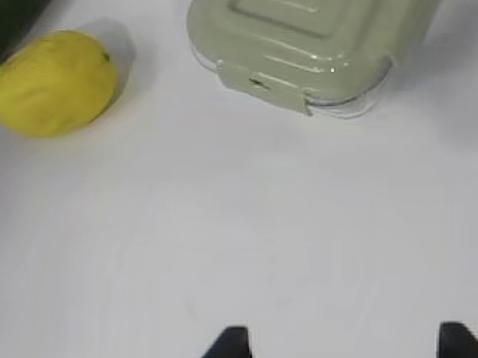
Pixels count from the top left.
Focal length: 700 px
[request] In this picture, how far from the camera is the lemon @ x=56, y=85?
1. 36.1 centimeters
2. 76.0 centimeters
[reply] 1. 36.1 centimeters
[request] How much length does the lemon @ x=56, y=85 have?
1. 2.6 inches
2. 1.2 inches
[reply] 1. 2.6 inches
